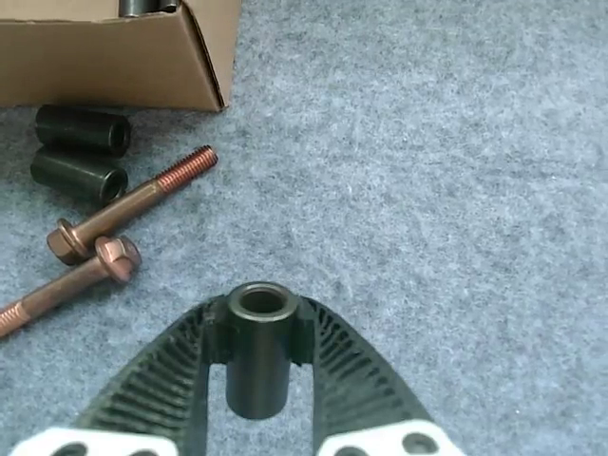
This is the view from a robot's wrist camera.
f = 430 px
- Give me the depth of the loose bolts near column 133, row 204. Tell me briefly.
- About 7 in from the camera.
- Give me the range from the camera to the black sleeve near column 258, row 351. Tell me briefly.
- 4 in from the camera.
